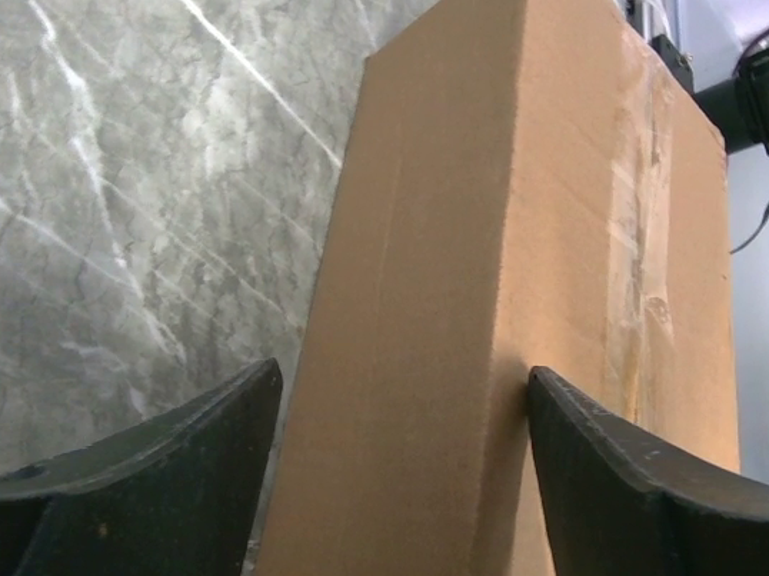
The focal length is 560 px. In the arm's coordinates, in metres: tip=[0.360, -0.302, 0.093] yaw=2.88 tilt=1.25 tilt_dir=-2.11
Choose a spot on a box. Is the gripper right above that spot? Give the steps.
Box: at (531, 212)
Where the gripper would land: (266, 401)
Gap right in the image ≈ 0.032 m
Gap up in the image ≈ 0.051 m
Image right, in the arm's axes = (cos(yaw), sin(yaw)) = (cos(2.88), sin(2.88)) = (-0.966, 0.259)
Image up, in the arm's axes = (-sin(yaw), cos(yaw)) = (-0.259, -0.966)
Move = gap right × image right + gap up × image up = 0.032 × (-0.966, 0.259) + 0.051 × (-0.259, -0.966) = (-0.044, -0.041) m
Target = tip + move = (0.360, -0.302) + (-0.044, -0.041) = (0.316, -0.343) m
Distance to move = √((-0.044)² + (-0.041)²) = 0.060 m
Lined up (within 0.02 m)? 0.060 ≥ 0.02, so no
